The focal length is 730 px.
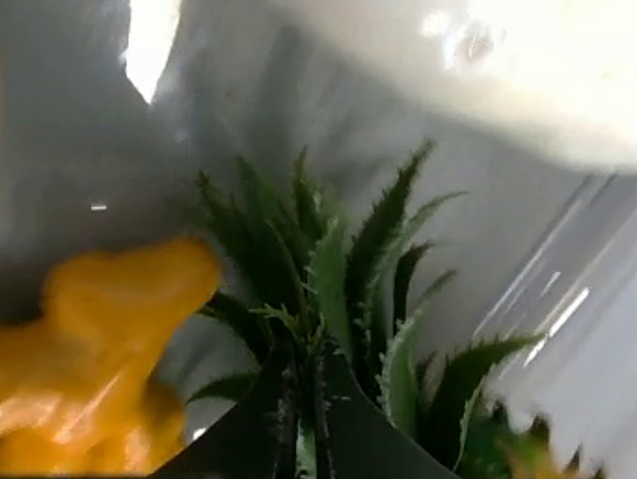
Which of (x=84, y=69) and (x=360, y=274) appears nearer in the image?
(x=84, y=69)

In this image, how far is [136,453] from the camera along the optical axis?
0.579ft

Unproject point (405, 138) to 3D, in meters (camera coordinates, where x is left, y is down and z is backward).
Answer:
(-0.021, -0.025, -0.178)

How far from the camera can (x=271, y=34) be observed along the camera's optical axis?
0.146m

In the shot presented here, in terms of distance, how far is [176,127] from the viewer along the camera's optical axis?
0.487ft

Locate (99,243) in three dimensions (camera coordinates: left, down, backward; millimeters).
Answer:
(48, 1, -158)

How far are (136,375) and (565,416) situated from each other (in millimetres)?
205

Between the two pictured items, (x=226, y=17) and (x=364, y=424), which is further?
(x=226, y=17)

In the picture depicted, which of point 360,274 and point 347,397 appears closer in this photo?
point 347,397

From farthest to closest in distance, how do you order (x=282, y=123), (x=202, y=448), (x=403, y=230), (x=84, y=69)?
(x=403, y=230), (x=282, y=123), (x=84, y=69), (x=202, y=448)

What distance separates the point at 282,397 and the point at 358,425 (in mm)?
16

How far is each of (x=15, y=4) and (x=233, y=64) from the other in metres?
0.042

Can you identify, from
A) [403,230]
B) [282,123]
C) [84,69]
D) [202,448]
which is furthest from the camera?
[403,230]

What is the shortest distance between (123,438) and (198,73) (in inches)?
3.49

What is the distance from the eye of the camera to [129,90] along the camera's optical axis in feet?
0.456

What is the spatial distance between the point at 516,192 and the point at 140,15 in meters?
0.123

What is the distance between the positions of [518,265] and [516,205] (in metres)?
0.026

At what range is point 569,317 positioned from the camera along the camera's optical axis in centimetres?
26.0

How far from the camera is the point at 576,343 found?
0.272 m

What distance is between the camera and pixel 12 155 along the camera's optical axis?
5.33 inches

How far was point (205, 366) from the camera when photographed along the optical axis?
195 mm

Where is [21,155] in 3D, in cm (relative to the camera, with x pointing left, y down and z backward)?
(5.6, -1.6, -13.6)

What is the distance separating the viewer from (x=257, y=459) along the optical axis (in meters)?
0.085
